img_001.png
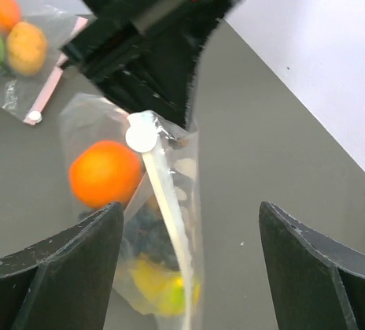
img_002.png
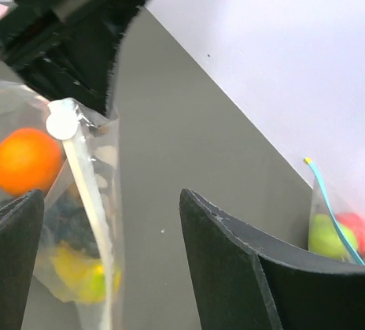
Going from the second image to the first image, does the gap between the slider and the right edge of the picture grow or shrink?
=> shrink
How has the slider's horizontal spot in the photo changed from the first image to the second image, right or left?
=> left
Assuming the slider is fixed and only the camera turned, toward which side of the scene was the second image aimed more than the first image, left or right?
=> right
